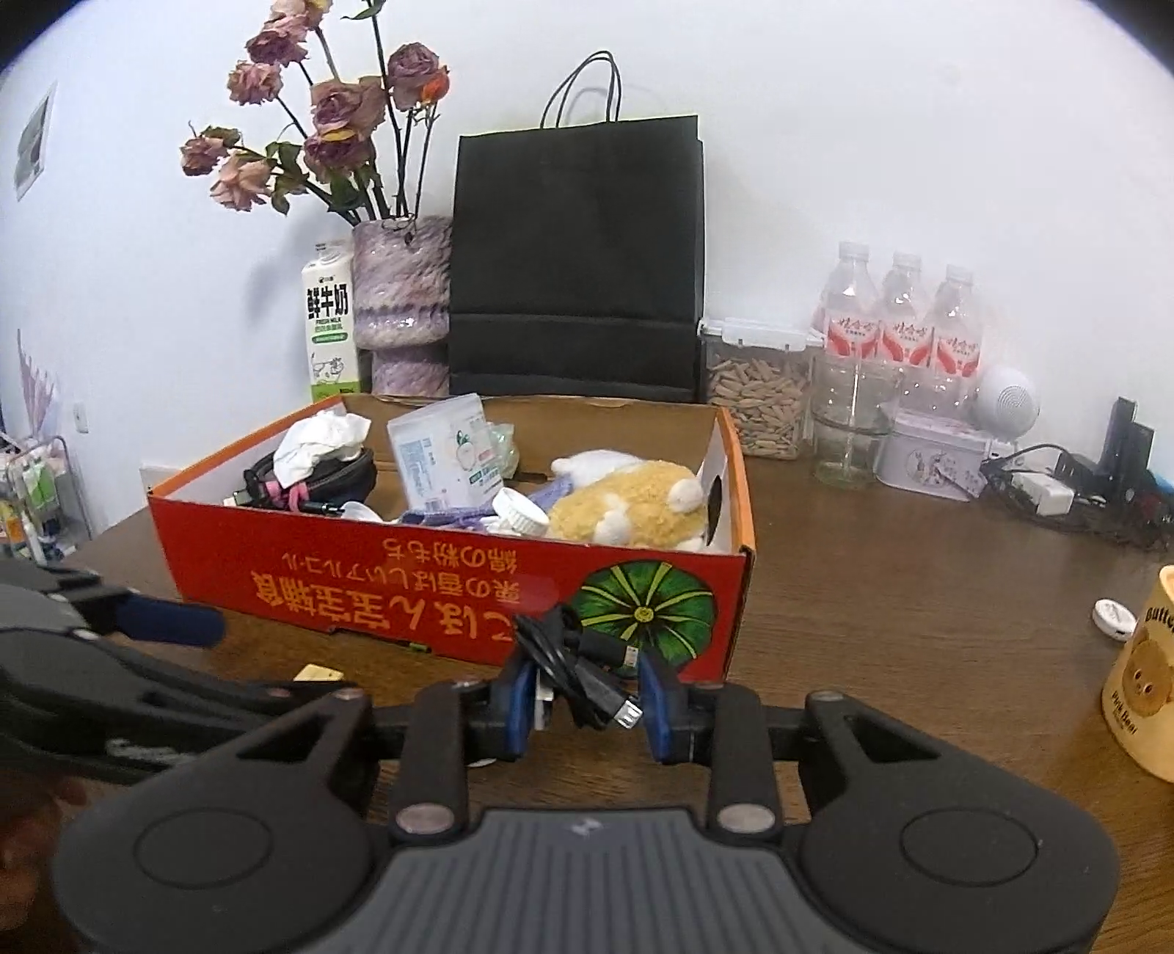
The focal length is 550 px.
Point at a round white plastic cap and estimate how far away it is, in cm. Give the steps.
Position in the image: (515, 508)
Edge pixels: (495, 495), (546, 532)
Size in the image = sqrt((546 - 495)**2 + (532 - 495)**2) = 63 px
Actual size ~ 3.1 cm
Depth = focal length * actual size / size in the image = 550 * 3.1 / 63 = 27.1 cm
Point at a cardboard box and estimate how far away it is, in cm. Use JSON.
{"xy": [442, 591], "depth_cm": 22.4}
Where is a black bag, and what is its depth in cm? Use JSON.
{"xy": [577, 276], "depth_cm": 48.0}
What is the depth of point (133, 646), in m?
0.230
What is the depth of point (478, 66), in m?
0.480
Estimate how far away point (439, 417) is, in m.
0.304
